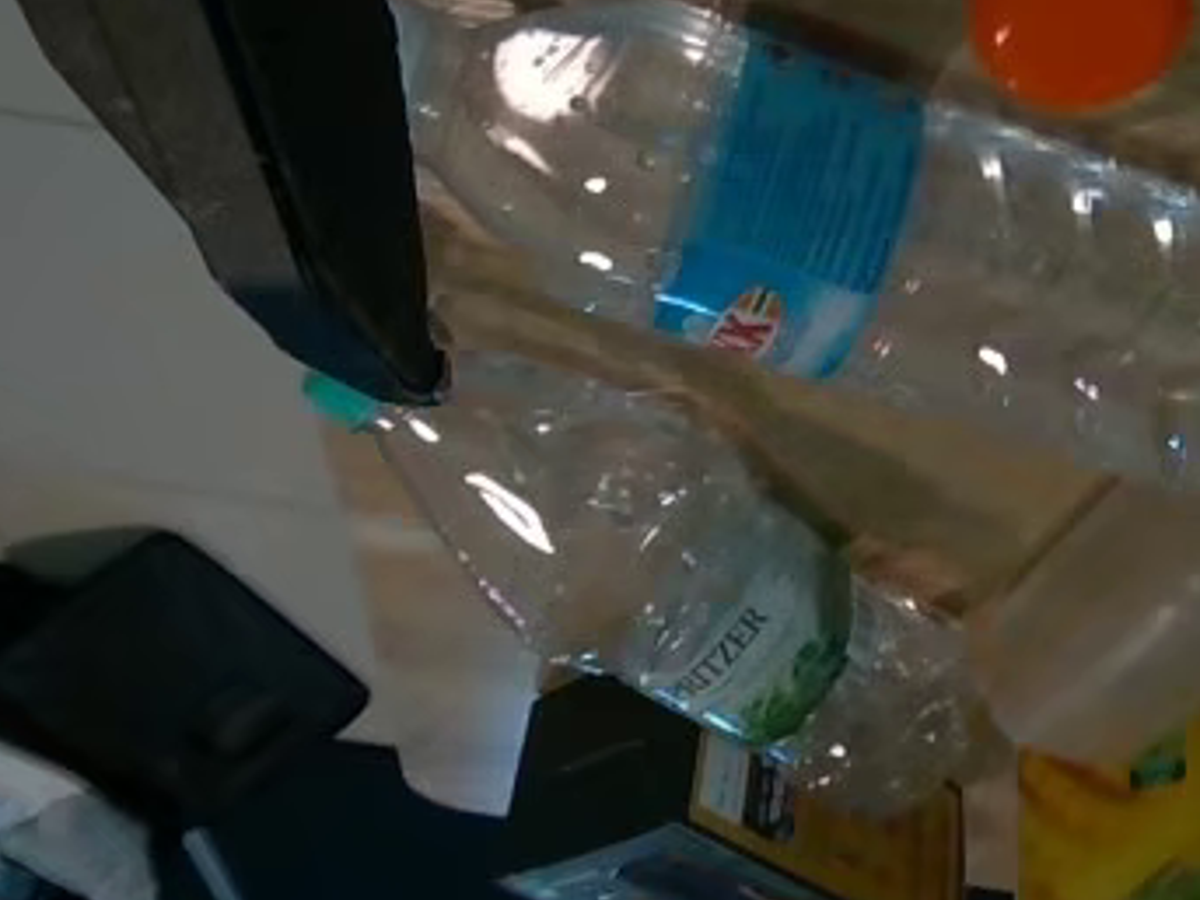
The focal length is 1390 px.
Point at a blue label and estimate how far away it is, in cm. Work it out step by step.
Location: (813, 159)
Opposite edges: (746, 353), (847, 70)
Span in pixels = sqrt((847 - 746)**2 + (353 - 70)**2) = 300 px
Actual span ~ 5.3 cm
Depth = focal length * actual span / span in pixels = 1390 * 5.3 / 300 = 24.6 cm
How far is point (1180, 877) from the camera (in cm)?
36.7
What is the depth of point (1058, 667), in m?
0.359
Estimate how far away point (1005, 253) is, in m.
0.262
